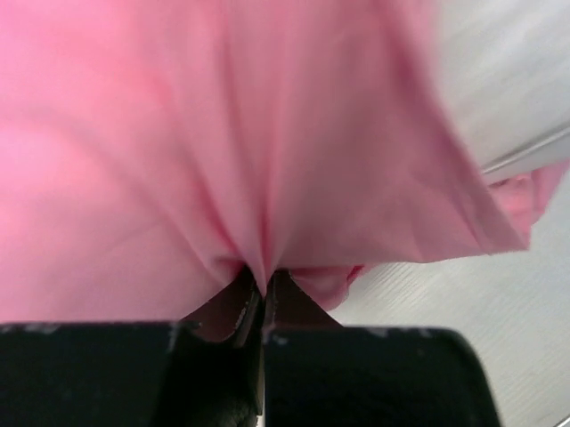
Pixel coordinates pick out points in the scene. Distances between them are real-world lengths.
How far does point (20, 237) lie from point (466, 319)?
0.317 metres

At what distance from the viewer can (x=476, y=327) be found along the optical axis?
0.895 feet

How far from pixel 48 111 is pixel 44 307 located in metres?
0.118

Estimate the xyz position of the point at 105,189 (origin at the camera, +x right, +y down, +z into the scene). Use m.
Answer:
(-0.107, -0.017, 0.208)

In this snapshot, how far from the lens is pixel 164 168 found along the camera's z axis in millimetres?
205

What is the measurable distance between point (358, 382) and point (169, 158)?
0.197m

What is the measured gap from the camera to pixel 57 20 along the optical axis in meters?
0.205

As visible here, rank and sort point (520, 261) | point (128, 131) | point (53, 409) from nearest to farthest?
point (53, 409) < point (128, 131) < point (520, 261)

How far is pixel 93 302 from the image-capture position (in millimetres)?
210

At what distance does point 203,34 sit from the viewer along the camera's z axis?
200 mm

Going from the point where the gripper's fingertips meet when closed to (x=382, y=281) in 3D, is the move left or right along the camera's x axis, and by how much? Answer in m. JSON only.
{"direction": "right", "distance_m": 0.083}

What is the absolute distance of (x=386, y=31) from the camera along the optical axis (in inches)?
8.66

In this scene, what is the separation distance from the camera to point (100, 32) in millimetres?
206

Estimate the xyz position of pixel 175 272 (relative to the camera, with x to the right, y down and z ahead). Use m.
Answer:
(-0.065, 0.032, 0.207)

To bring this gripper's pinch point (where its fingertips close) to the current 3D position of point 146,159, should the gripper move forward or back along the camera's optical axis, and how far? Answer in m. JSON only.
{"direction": "forward", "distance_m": 0.056}

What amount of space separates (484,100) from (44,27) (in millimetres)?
280

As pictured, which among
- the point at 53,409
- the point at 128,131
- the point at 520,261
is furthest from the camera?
the point at 520,261

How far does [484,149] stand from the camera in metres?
0.238

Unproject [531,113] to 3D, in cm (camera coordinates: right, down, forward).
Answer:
(16.4, -6.9, 23.0)

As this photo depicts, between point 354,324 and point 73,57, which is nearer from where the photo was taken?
point 73,57

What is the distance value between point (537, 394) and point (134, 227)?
12.73 inches

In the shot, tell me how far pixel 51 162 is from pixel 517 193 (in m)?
0.310

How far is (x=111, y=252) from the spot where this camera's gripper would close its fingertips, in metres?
0.117

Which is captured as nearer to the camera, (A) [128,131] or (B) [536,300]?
(A) [128,131]

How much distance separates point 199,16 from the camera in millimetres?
199

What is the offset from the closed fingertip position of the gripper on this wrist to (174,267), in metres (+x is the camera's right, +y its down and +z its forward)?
(-0.060, 0.012, 0.058)
